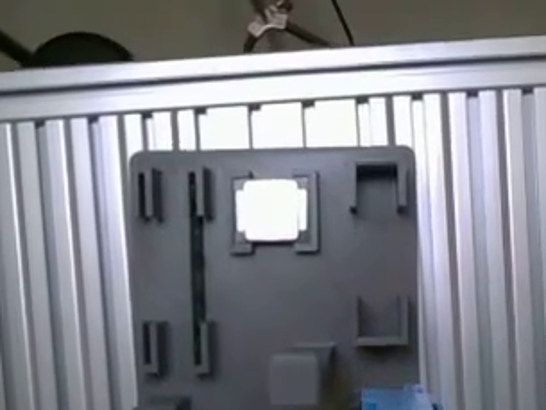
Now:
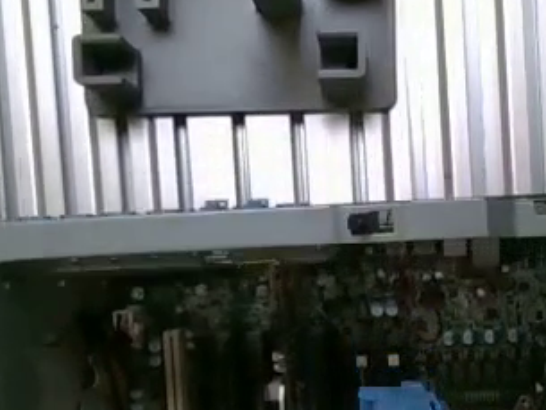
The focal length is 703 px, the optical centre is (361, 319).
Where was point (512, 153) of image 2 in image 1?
out of view
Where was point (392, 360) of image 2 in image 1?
out of view
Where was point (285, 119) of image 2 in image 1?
out of view
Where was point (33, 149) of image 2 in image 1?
out of view
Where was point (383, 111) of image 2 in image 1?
out of view
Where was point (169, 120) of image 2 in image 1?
out of view
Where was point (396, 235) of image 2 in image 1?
out of view
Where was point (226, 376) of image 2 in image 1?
out of view
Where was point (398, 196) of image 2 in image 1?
out of view
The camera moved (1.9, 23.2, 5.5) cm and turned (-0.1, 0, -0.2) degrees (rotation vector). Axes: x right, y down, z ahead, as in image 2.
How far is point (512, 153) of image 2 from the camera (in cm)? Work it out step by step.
Same point in image 1: out of view, so can't triangulate
Depth by eye ~ 46.7 cm
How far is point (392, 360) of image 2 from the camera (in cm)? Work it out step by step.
Same point in image 1: out of view, so can't triangulate
Depth by eye ~ 43.7 cm
